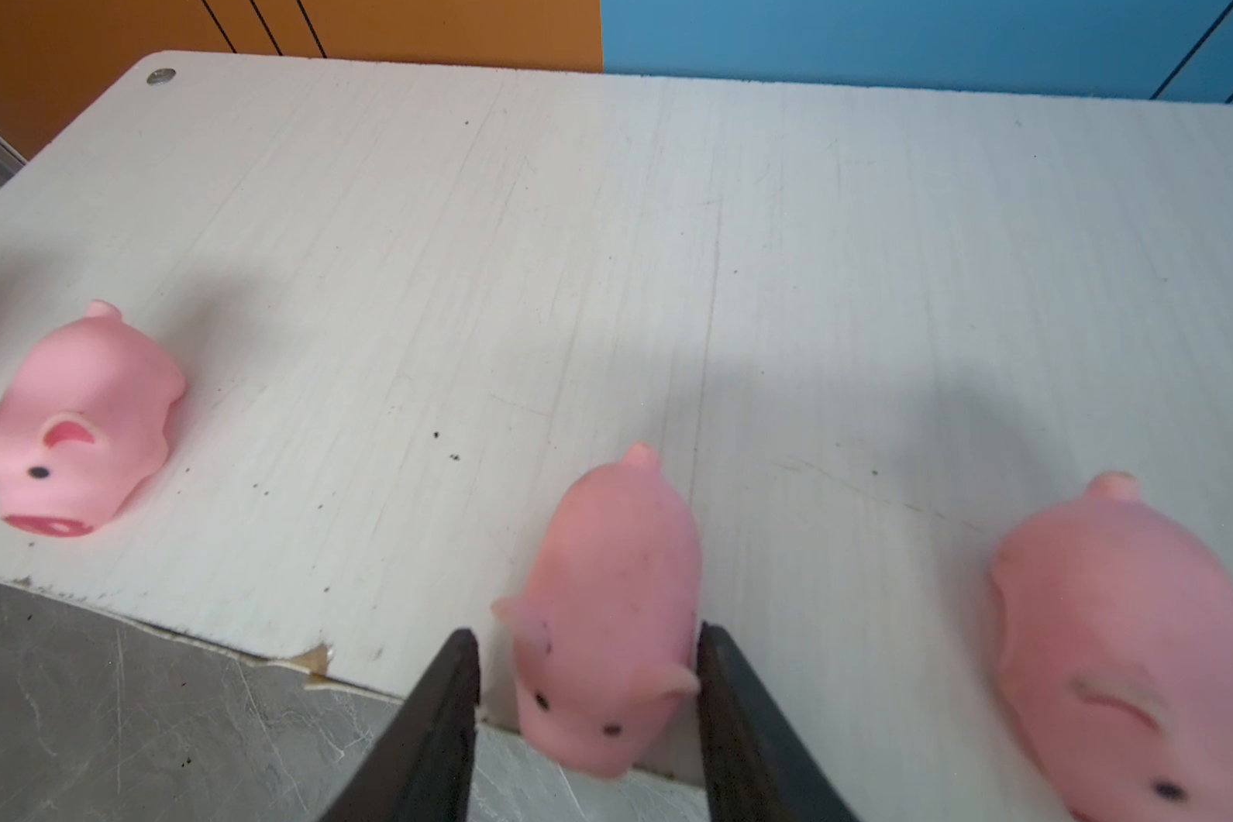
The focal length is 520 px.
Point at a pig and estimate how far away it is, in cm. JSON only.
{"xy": [604, 613], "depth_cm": 8.2}
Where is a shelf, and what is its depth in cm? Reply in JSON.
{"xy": [585, 228], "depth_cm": 16.1}
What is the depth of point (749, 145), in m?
0.17
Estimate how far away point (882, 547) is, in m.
0.11
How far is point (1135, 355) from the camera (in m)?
0.12
